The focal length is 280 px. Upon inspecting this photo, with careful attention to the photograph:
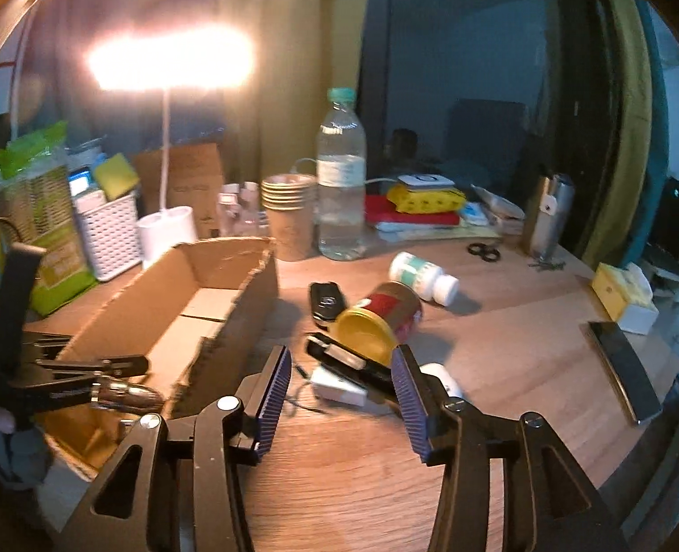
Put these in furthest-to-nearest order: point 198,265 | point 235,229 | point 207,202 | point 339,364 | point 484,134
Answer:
point 484,134, point 207,202, point 235,229, point 198,265, point 339,364

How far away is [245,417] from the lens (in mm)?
69

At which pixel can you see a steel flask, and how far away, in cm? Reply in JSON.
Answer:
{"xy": [550, 215], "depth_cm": 34.4}

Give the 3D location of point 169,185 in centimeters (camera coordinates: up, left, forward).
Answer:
(14.4, 27.1, 36.0)

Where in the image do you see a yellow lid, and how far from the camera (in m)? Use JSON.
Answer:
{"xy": [364, 334], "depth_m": 0.216}

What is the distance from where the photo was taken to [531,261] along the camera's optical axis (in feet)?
1.301

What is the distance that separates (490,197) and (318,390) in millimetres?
504

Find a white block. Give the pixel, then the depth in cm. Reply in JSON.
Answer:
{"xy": [338, 389], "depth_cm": 18.7}

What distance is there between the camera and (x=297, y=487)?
0.448 feet

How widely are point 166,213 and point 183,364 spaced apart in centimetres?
25.3

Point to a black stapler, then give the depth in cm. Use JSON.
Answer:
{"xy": [345, 358], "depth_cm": 18.7}

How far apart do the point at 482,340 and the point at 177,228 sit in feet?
1.373

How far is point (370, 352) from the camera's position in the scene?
214 mm

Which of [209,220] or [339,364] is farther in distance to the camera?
[209,220]

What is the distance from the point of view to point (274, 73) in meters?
0.380

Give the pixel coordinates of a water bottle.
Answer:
[340, 184]

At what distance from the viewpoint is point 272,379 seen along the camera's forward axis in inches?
3.44

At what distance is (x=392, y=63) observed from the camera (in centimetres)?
47.5

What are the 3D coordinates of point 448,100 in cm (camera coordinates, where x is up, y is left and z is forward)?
(44.4, -27.4, 55.2)

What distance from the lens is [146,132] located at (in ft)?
1.248

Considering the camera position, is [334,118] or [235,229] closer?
[334,118]

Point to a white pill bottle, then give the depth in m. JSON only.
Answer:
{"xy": [421, 277], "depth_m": 0.292}

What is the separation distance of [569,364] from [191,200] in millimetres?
557
